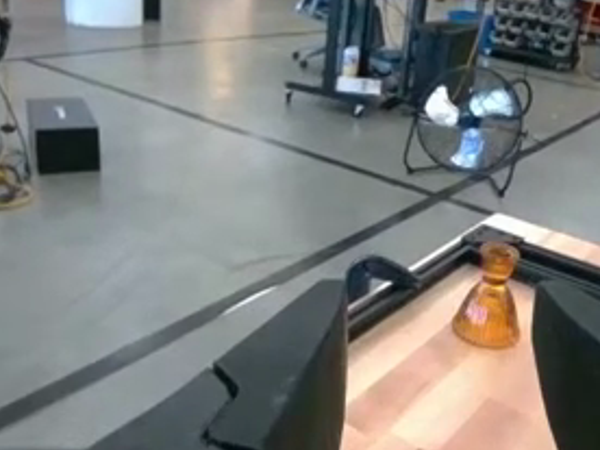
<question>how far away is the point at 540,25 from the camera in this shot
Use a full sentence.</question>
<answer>The point at 540,25 is at a depth of 5.47 m.</answer>
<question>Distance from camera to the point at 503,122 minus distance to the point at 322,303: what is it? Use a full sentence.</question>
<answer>The point at 503,122 is more remote from the camera than the point at 322,303 by 4.04 m.</answer>
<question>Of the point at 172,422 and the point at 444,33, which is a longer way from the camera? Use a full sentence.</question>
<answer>As for the point at 172,422 and the point at 444,33, the farther away is the point at 444,33.</answer>
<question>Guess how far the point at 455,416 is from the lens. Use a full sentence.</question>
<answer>The point at 455,416 lies at roughly 0.59 m from the camera.</answer>
